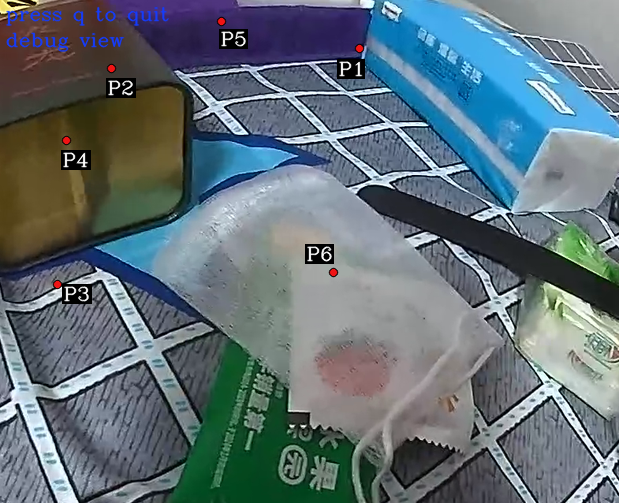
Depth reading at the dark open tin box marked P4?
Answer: 13.4 centimetres
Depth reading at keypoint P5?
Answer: 25.7 centimetres
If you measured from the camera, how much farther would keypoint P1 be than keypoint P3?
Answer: 16.2 centimetres
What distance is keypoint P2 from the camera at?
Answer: 14.3 centimetres
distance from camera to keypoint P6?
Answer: 16.6 centimetres
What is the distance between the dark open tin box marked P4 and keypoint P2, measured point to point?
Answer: 2.9 centimetres
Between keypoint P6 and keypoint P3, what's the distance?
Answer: 9.6 centimetres
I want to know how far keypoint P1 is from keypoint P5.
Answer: 10.1 centimetres
